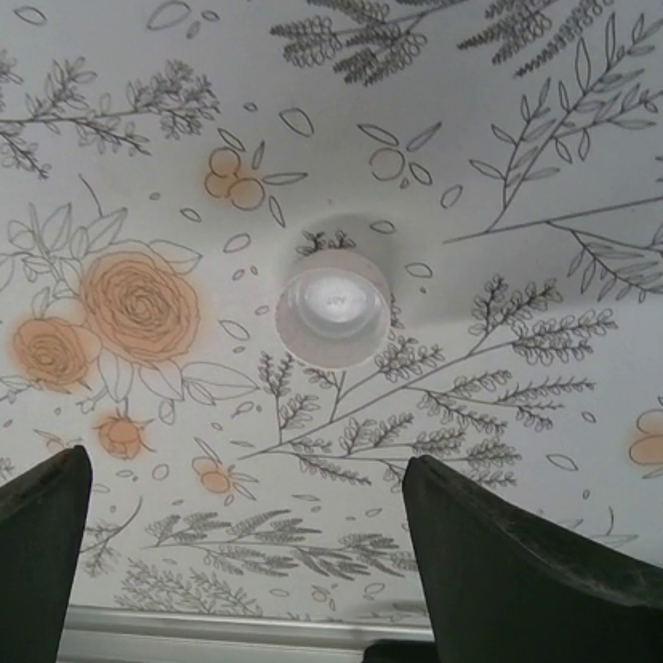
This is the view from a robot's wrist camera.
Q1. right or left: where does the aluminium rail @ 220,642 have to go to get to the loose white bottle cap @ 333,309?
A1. Right

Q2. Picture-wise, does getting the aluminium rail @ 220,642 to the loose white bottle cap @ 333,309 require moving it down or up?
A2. Up

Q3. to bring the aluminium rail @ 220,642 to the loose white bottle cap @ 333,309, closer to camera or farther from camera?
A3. Closer

